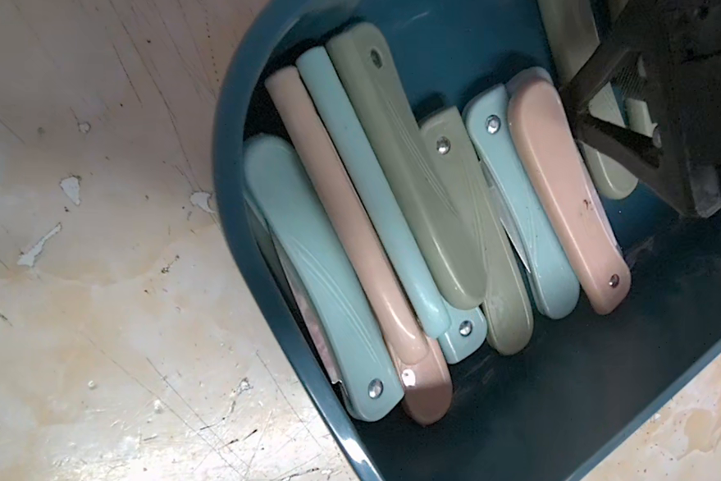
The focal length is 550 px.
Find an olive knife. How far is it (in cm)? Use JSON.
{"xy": [561, 8], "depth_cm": 21.5}
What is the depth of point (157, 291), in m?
0.18
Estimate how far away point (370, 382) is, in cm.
18.7
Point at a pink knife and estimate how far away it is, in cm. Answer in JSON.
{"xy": [564, 182], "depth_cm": 21.6}
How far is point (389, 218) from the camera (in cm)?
17.4
